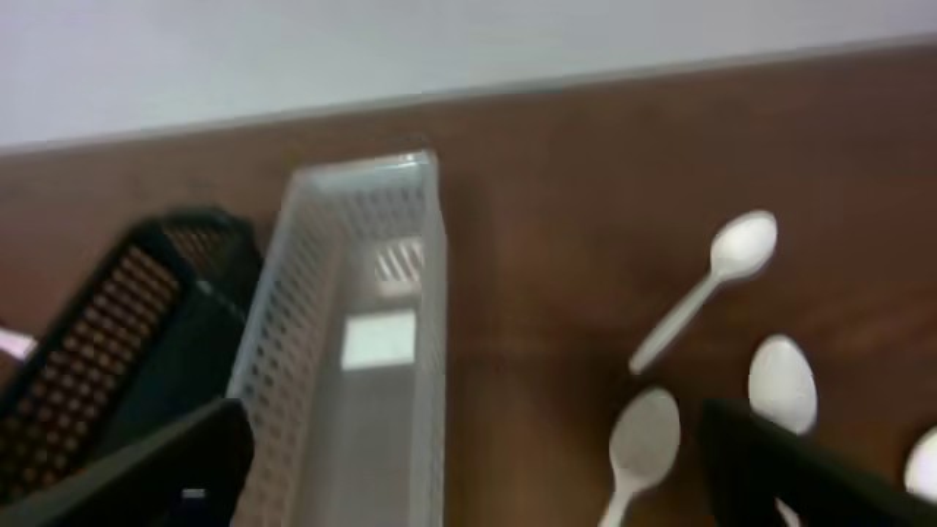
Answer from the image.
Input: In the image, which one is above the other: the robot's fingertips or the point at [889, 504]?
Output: the robot's fingertips
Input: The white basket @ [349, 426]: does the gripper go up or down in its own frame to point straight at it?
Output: down
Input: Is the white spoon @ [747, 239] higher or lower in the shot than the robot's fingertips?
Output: higher
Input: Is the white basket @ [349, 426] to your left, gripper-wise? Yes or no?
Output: yes
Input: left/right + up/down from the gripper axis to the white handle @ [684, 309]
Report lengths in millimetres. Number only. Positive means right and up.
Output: (164, -109)
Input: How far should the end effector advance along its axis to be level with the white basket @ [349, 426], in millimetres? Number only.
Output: 194
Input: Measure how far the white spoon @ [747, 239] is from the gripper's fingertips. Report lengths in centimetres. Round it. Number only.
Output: 35
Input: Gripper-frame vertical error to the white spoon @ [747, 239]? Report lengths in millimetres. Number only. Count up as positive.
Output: -65
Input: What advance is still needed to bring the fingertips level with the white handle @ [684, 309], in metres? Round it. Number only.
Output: 0.24
